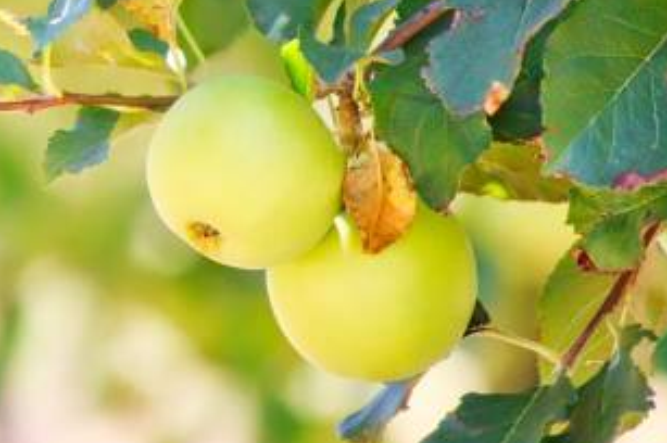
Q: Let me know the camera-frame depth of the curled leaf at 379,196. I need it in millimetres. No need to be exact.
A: 1017mm
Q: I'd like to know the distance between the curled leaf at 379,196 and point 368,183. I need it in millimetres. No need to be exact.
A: 6mm
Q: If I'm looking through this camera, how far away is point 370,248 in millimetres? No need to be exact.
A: 1025mm
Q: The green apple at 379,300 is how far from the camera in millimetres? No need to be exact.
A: 1029mm
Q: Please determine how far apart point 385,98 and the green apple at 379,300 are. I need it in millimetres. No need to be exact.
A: 75mm
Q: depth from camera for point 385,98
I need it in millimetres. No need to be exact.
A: 995mm
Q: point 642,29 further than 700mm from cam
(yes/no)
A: yes
